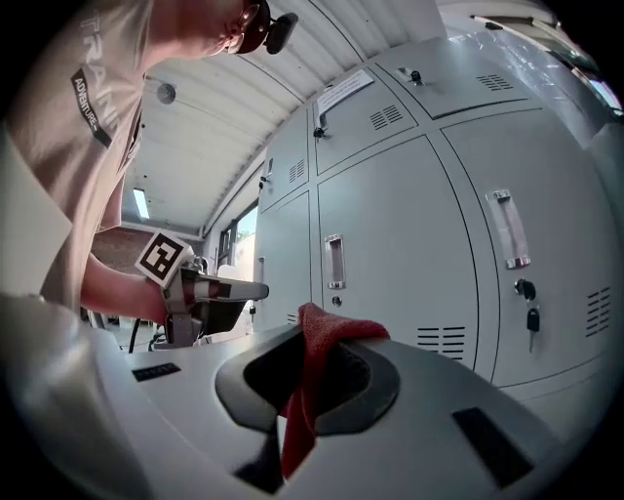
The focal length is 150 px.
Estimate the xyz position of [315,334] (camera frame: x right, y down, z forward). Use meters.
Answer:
(0.001, 0.052, 0.085)

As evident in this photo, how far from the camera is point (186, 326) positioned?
0.478ft

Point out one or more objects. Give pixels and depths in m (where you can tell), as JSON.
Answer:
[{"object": "key", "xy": [533, 321]}, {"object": "handle", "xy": [333, 261], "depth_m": 0.291}, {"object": "red cloth", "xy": [317, 356], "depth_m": 0.079}]

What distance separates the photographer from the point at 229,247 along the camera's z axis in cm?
308.2

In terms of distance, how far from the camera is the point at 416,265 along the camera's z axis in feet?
0.62

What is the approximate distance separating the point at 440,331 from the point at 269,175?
0.69 metres

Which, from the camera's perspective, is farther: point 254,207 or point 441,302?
point 254,207

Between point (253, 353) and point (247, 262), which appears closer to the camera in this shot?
point (253, 353)

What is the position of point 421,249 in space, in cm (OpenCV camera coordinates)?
(15.9, -0.3, 18.8)

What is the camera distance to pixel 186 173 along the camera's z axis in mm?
1861

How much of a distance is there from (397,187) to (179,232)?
5040 millimetres

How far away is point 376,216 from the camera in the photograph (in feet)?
0.80

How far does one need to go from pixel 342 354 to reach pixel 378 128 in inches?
15.70

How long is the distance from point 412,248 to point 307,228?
23.4 cm

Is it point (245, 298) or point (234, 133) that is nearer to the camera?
point (245, 298)

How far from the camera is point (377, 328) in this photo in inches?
3.37

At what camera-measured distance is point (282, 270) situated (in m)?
0.40

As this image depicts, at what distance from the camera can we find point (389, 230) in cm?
22.6
